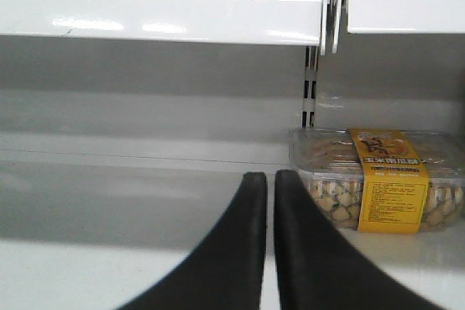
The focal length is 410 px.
Question: Estimate the yellow label at x=396, y=176's real width, not how big it looks in the image. (in millimetres)
Answer: 71

Question: Range to the yellow label at x=396, y=176, in millimetres?
Answer: 474

